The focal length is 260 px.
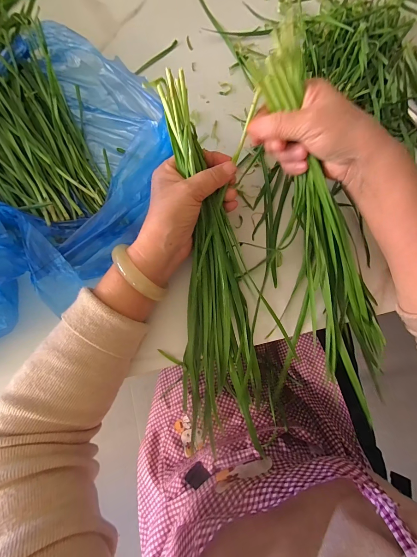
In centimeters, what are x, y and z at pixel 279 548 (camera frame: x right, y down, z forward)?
(5.7, 21.4, 19.6)

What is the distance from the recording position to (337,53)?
0.33m

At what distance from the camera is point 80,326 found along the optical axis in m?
0.23

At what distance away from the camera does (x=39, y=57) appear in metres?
0.35

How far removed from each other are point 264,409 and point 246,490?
0.668 ft

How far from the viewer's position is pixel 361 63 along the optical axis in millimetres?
320

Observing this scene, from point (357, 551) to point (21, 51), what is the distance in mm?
624

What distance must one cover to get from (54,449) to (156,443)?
0.28m

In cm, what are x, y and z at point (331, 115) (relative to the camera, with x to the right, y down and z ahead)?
(10.5, -13.8, 21.4)

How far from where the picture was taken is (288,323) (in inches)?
11.36

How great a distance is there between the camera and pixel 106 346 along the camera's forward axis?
0.24 metres

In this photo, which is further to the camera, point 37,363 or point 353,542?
point 37,363

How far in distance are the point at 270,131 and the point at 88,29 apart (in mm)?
358

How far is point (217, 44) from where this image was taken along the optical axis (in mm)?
378

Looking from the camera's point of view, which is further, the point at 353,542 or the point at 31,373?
the point at 31,373

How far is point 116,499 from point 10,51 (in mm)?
1158

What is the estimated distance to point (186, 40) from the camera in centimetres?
38.2

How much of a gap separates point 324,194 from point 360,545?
0.29 m

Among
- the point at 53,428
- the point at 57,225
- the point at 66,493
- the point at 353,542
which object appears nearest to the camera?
the point at 353,542

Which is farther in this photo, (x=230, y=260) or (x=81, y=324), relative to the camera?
(x=230, y=260)

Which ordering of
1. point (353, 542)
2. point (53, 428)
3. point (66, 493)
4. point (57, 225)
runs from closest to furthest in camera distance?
point (353, 542) < point (66, 493) < point (53, 428) < point (57, 225)

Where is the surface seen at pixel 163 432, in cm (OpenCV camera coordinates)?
(-8.0, 27.8, 46.2)

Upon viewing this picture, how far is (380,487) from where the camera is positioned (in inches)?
8.72
